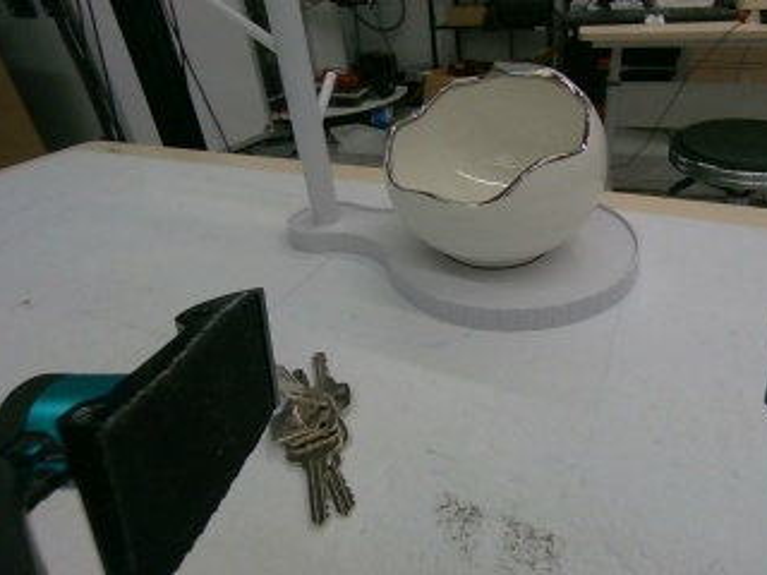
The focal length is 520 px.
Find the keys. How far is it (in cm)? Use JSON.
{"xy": [312, 432], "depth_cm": 22.9}
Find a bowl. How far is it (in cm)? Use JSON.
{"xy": [497, 168], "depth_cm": 36.8}
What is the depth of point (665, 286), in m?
0.328
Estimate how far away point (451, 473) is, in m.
0.218
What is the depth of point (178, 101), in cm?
137.1
